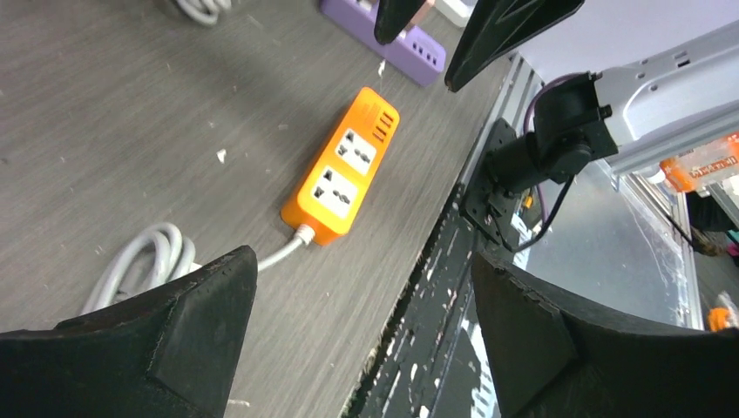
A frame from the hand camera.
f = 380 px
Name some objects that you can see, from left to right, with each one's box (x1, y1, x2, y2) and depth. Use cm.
orange power strip: [281, 87, 400, 246], 29.6 cm
orange plastic bottle: [660, 131, 739, 192], 76.6 cm

